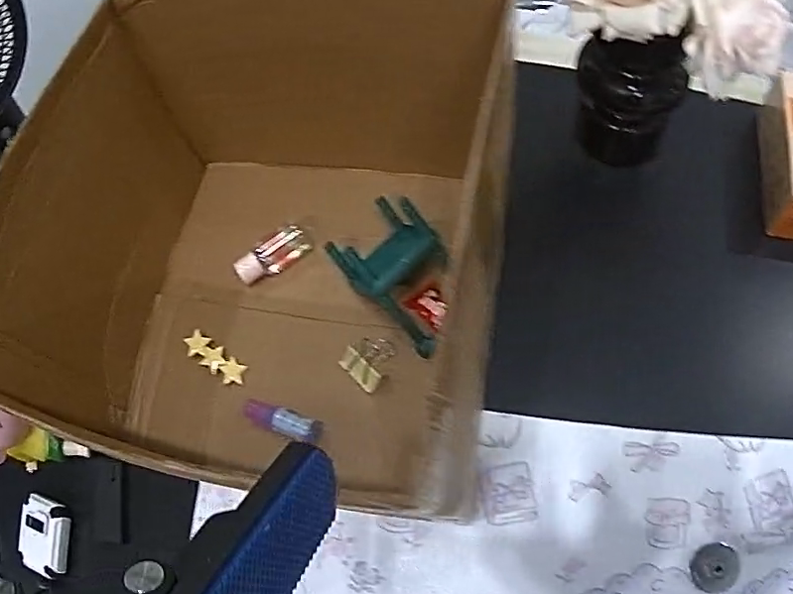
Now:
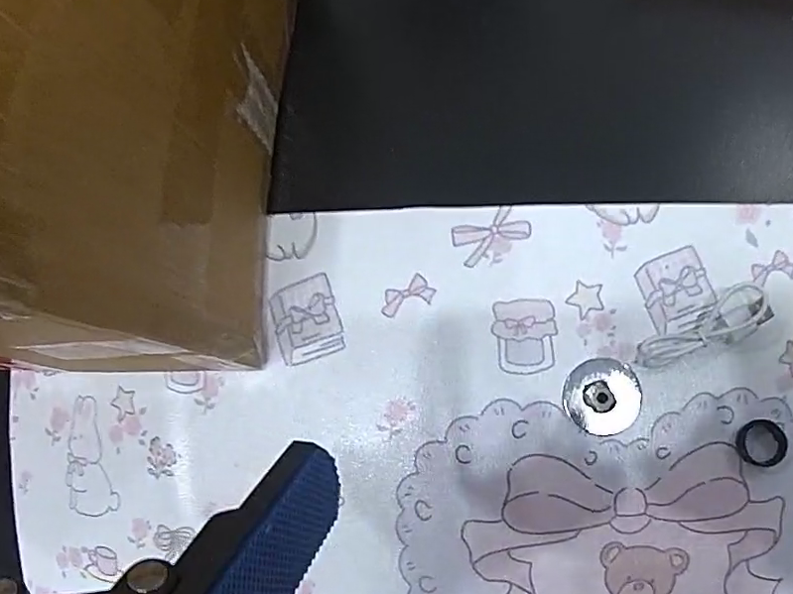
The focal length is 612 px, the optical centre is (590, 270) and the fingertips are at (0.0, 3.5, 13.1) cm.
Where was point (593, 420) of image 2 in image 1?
[707, 582]
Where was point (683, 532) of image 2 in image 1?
out of view
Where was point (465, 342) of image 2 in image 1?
[626, 523]
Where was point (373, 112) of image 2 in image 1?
[566, 342]
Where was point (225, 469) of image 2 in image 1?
[421, 592]
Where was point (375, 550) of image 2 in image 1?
out of view
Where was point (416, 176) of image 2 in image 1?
[596, 397]
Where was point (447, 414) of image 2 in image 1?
[608, 571]
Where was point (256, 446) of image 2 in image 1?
[452, 578]
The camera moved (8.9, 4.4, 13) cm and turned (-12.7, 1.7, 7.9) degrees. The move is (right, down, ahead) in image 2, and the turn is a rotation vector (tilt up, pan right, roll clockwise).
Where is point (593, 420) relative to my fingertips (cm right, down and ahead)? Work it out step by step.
In image 1: (707, 582)
Lens distortion: too large to triangulate
Depth by eye ≈ 28.3 cm
Right of the camera ≈ 0.2 cm
Down from the camera ≈ 7.1 cm
Offset = (right, down, depth) − fingertips = (0.2, 7.1, 28.3) − (0.0, 3.5, 13.1) = (0.2, 3.6, 15.2) cm
Between the fingers? no
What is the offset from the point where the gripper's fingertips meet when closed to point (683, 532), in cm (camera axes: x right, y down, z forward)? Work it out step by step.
In image 1: out of view, so can't triangulate
Depth by eye ≈ 27.6 cm
Right of the camera ≈ 4.5 cm
Down from the camera ≈ 12.7 cm
Offset = (right, down, depth) − fingertips = (4.5, 12.7, 27.6) − (0.0, 3.5, 13.1) = (4.5, 9.2, 14.5) cm
Between the fingers? no
